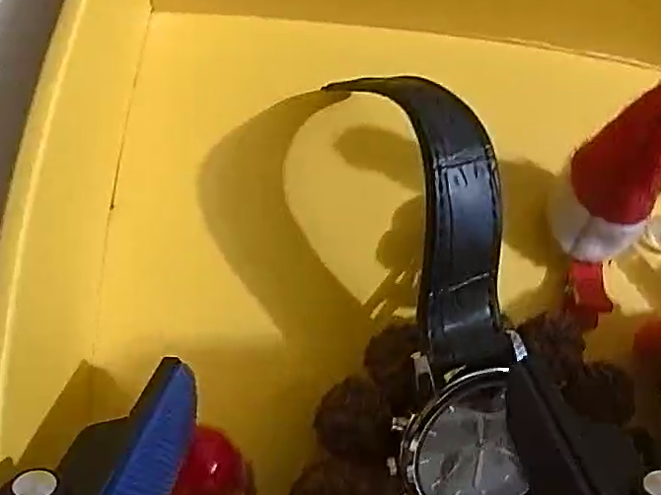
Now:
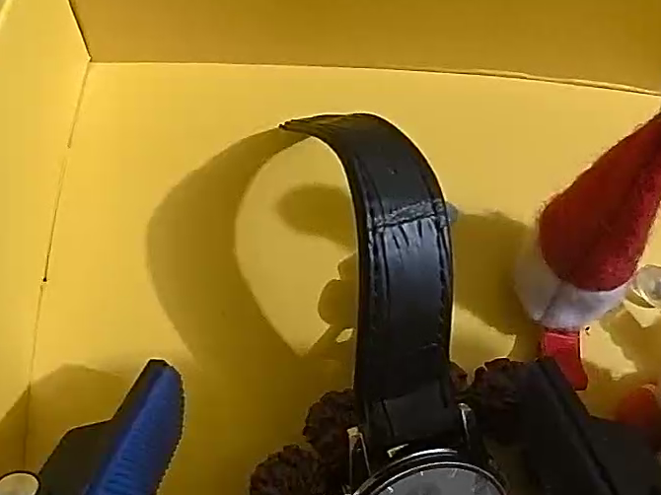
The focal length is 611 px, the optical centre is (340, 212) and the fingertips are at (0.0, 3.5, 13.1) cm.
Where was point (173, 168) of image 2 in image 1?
[232, 112]
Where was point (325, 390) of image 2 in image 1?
[385, 326]
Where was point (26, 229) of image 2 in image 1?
[104, 155]
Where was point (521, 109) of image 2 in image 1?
[546, 75]
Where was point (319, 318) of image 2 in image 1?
[377, 265]
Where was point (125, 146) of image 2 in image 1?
[186, 90]
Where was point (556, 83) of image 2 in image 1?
[575, 54]
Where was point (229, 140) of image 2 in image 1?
[284, 89]
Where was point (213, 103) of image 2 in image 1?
[267, 55]
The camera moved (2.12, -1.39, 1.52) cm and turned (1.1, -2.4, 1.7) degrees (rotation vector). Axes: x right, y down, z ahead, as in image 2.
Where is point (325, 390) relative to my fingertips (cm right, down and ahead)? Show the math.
Same point in image 1: (385, 326)
Lens distortion: small
With the camera's turn undone = (385, 326) rotated by (-1.1, 2.4, -1.7) degrees = (415, 337)
Shift in x = 415 - 325 = 90 px
Pixels from centre = 415 - 340 = 75 px
Depth = (focal length · move right - pixels from centre · move ahead) / shift = (611 · 2.12 - 75 · 1.52) / 90 = (1295.32 - 114) / 90 = 1181.32 / 90 = 13.1 cm
Right of the camera ≈ -0.3 cm
Down from the camera ≈ 4.0 cm
Offset = (right, down, depth) - fingertips = (-0.3, 4.0, 13.1) - (0.0, 3.5, 13.1) = (-0.3, 0.5, 0.0) cm
Between the fingers? yes
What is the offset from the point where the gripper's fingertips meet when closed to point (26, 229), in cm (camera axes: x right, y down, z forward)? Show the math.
Same point in image 1: (104, 155)
Lens distortion: too large to triangulate
Depth ≈ 13.3 cm
Right of the camera ≈ -7.6 cm
Down from the camera ≈ 0.4 cm
Offset = (right, down, depth) - fingertips = (-7.6, 0.4, 13.3) - (0.0, 3.5, 13.1) = (-7.6, -3.1, 0.2) cm
Between the fingers? no
